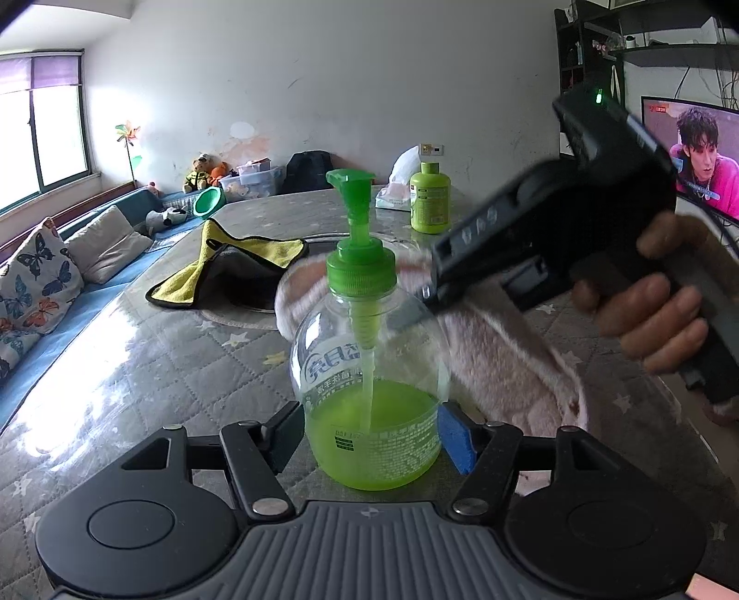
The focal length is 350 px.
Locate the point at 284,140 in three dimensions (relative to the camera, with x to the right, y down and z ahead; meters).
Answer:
(-0.650, -1.383, 2.233)

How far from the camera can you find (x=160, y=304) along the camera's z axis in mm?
405

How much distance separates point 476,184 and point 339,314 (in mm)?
2662

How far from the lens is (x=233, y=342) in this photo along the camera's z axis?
324 millimetres

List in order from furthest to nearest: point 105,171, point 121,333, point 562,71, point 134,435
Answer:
point 105,171 > point 562,71 > point 121,333 > point 134,435

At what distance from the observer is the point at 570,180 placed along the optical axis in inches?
4.89

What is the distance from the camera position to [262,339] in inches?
12.86

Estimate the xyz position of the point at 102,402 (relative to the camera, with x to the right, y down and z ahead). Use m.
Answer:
(-0.259, 0.073, 0.250)

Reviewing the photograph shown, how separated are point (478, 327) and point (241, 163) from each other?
8.833ft

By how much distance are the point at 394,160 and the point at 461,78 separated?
847 mm

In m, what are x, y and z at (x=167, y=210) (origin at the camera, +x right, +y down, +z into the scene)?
(-1.578, -0.892, 2.204)

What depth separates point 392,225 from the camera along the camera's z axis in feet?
2.00

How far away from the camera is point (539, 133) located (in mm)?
2161

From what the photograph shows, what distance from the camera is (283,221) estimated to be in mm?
702

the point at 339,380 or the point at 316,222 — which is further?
the point at 316,222

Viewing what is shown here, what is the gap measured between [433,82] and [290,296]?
2.51 meters

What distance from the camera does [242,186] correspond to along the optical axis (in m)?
2.18

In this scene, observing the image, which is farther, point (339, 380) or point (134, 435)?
point (134, 435)

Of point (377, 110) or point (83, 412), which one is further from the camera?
point (377, 110)

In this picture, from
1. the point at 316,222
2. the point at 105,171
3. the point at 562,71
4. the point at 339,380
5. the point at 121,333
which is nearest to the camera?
the point at 339,380

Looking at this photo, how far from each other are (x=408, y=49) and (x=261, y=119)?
1204 mm

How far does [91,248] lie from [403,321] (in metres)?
2.16

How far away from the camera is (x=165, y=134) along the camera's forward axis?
2.10 m
